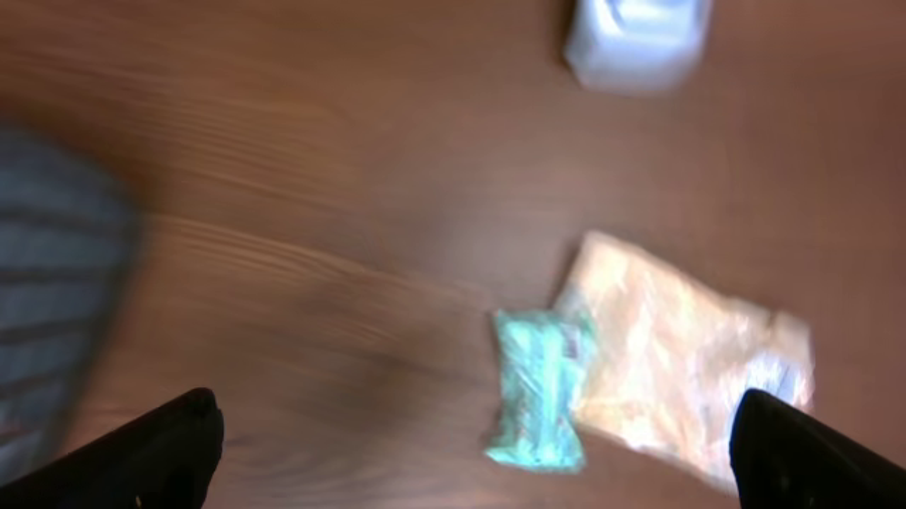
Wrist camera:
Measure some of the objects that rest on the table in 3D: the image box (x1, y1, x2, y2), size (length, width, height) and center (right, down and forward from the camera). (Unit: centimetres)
green plastic wrapper: [486, 311, 596, 474], [11.9, 7.6, 4.0], [6.8, 10.6, 36.7] cm

